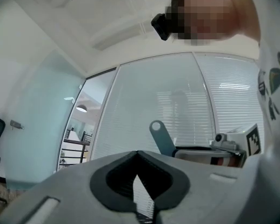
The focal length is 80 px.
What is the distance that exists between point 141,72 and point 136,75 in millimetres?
77

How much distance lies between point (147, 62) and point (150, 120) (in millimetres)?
846

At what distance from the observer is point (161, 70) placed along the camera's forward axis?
88.6 centimetres

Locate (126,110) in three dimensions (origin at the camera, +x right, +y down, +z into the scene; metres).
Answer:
(-0.140, -0.022, 0.822)

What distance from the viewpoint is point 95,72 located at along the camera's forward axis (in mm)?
1436

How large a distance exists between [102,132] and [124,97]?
1.486ft

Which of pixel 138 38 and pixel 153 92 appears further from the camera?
pixel 138 38

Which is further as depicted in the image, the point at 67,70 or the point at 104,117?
the point at 67,70

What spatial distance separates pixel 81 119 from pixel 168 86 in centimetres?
328.9

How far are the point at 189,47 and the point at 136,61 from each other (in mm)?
836

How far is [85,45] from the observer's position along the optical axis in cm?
148.7

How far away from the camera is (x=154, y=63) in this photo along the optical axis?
0.98 meters

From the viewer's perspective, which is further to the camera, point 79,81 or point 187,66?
point 79,81

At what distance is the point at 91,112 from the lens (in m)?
2.91

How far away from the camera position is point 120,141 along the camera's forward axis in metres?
0.70

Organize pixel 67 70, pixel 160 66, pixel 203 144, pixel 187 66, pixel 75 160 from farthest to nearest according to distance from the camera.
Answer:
pixel 75 160 > pixel 67 70 > pixel 160 66 > pixel 187 66 > pixel 203 144

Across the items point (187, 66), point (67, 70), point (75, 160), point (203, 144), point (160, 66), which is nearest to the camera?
point (203, 144)

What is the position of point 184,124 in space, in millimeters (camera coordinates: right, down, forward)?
(345, 97, 593)

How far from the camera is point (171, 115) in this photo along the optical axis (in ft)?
2.15

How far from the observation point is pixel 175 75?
2.613 ft

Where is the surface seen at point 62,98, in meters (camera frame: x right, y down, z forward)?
(-1.379, -0.248, 1.120)

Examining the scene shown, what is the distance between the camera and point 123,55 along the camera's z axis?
1347 millimetres

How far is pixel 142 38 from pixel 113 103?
167.4cm
